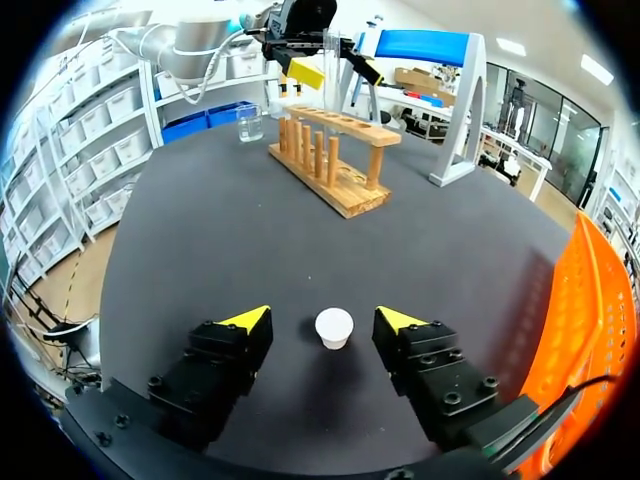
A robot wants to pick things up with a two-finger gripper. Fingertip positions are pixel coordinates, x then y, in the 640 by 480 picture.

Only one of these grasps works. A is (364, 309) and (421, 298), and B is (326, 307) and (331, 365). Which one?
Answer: B

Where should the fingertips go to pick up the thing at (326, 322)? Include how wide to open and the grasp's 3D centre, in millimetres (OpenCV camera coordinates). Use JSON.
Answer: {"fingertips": [[300, 331], [366, 337]], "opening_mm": 43, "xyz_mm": [6, 66, 126]}

